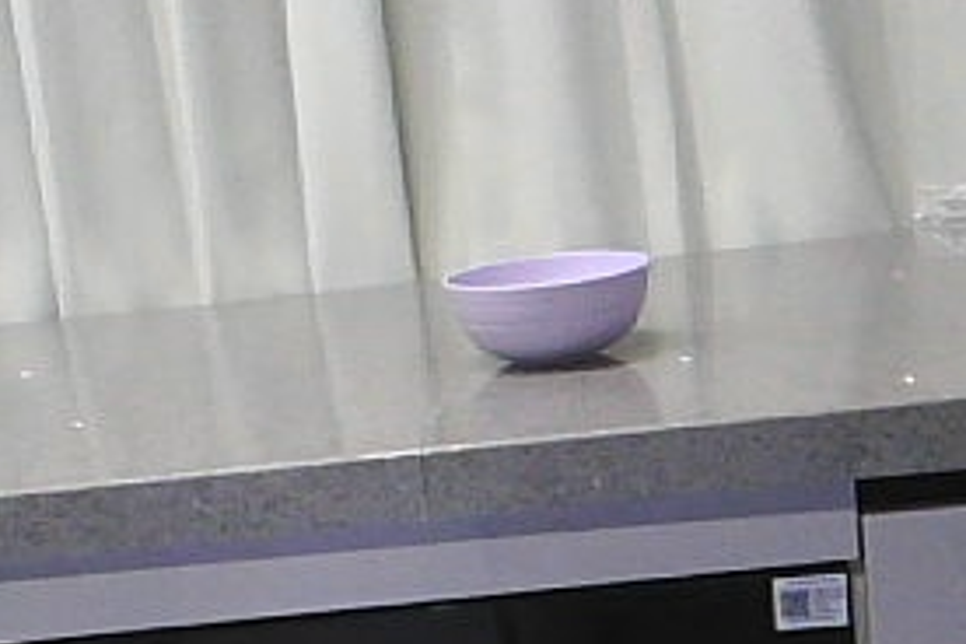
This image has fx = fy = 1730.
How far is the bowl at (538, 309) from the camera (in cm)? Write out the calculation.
Physical span ≈ 11.2 cm
Edge pixels: (461, 321), (641, 295)
Span in pixels = √((641 - 461)² + (321 - 295)²) = 182 px
Depth = focal length · physical span / span in pixels = 1730 · 11.2 / 182 = 106.5 cm
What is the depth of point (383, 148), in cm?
150.2
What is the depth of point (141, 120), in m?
1.532
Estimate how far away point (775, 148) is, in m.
1.500
